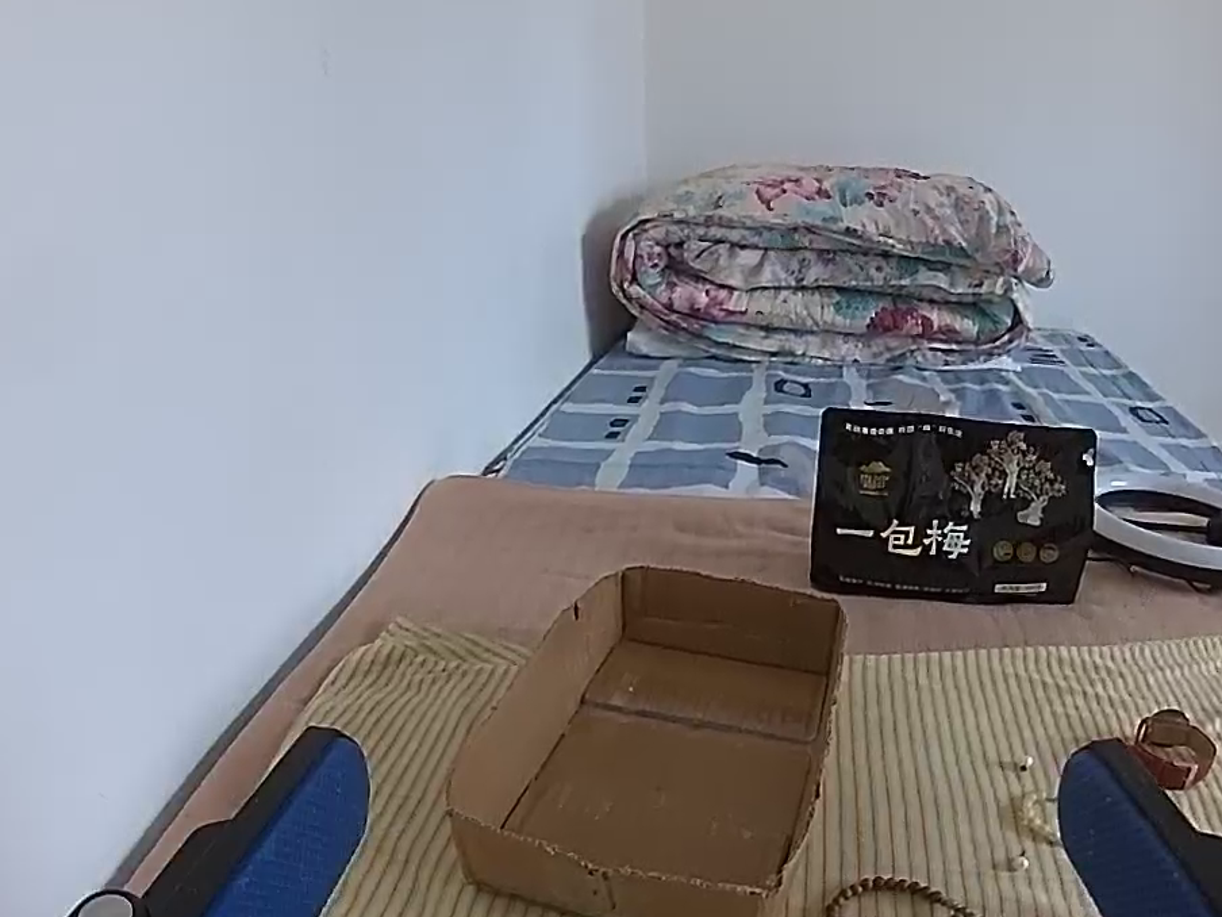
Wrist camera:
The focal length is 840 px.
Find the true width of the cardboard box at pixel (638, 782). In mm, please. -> 189 mm
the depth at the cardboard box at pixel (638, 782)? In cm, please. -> 46.6 cm
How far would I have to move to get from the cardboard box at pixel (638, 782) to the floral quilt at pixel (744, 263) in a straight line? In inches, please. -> 40.9 in
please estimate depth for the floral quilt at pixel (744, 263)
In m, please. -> 1.335 m
